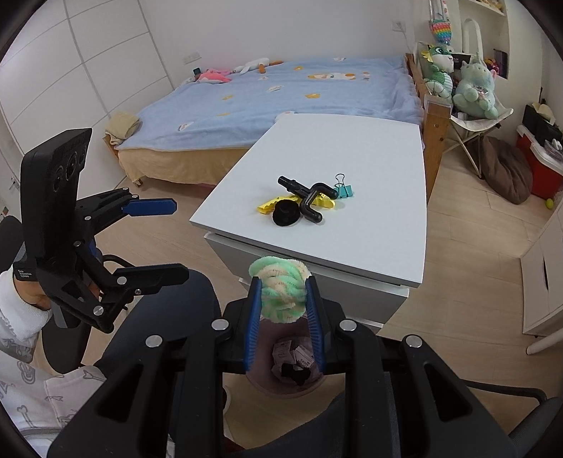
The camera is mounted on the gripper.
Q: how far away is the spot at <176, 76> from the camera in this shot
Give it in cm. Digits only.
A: 179.6
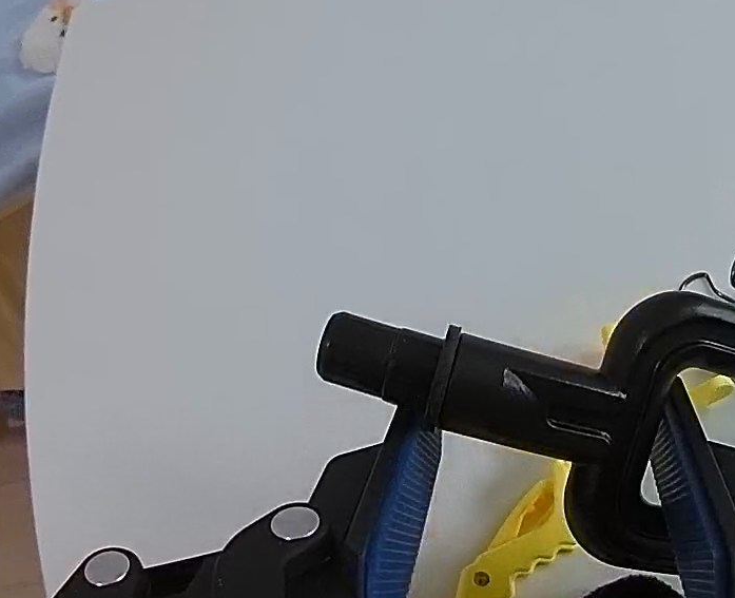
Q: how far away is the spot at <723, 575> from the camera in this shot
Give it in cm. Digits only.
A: 6.6
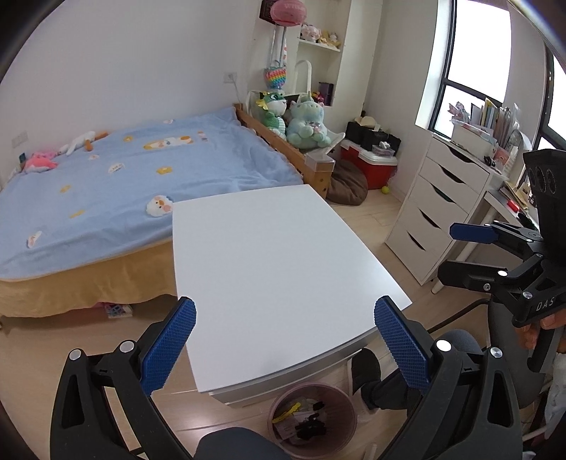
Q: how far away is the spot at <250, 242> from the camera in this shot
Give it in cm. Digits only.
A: 37.7
